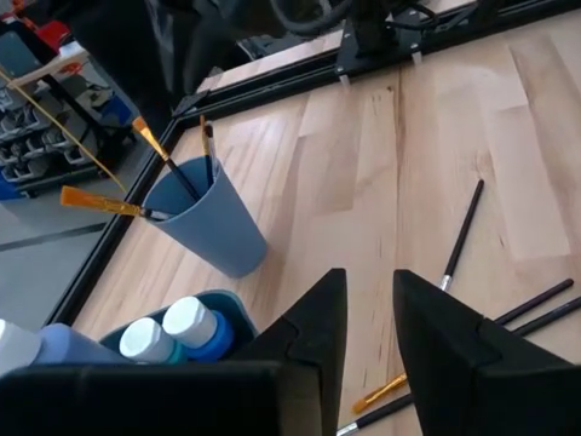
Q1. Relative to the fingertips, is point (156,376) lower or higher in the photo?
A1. lower

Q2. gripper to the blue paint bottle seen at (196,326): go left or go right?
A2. left

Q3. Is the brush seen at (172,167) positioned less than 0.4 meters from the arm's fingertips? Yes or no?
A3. yes

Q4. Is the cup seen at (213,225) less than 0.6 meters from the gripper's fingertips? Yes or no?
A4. yes

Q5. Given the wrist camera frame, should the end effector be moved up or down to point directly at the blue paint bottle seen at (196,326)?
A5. down

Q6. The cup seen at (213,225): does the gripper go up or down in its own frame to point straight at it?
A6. down

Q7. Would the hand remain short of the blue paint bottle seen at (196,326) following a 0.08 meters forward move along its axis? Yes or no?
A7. yes

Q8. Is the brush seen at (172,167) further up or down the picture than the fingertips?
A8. up

